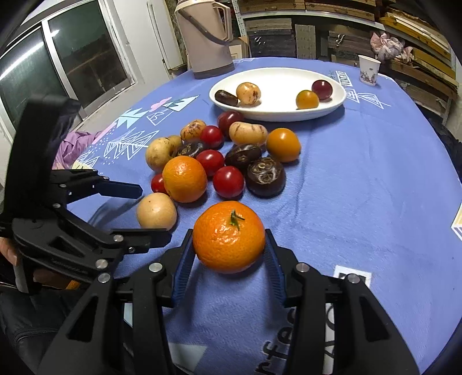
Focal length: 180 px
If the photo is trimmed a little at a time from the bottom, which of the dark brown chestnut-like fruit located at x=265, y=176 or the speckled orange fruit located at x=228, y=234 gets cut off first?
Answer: the speckled orange fruit
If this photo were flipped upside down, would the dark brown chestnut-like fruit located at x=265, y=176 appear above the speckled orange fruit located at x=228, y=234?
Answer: no
